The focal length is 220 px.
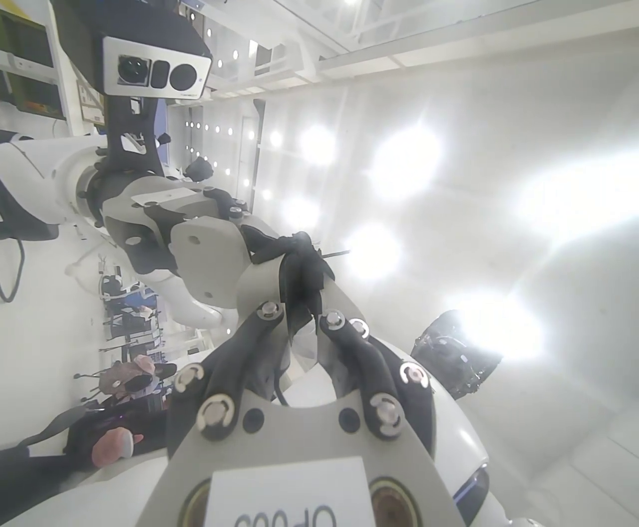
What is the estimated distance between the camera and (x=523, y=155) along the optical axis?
10.279 ft

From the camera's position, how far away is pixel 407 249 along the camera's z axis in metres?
4.169

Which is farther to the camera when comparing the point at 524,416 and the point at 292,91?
the point at 292,91

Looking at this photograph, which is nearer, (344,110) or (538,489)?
(538,489)

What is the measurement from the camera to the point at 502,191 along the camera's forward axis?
331.4cm

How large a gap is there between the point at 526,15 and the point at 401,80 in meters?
1.616

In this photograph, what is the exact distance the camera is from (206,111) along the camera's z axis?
255.20 inches

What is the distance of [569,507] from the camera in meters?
2.768

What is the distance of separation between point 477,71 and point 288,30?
3.501 m

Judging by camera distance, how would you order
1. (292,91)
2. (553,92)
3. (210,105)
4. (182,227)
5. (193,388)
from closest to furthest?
(193,388) → (182,227) → (553,92) → (292,91) → (210,105)

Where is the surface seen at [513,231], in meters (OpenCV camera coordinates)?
(3.041, -0.449, 3.278)

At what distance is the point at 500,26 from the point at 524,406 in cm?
529.4

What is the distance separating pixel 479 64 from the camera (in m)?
3.335

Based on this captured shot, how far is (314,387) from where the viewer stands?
352 mm

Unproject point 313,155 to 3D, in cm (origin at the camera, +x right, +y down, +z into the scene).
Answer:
(13.3, -242.1, 506.3)

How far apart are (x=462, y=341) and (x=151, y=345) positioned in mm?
4666

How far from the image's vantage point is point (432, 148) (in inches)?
149.56

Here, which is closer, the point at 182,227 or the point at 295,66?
the point at 182,227

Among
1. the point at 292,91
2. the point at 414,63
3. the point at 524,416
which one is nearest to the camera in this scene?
the point at 524,416

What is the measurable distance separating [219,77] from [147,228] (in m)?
7.635

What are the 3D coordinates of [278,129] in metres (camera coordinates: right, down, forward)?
(-0.729, -3.315, 5.578)

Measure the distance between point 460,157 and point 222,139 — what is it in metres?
5.967

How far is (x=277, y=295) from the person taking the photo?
0.351ft
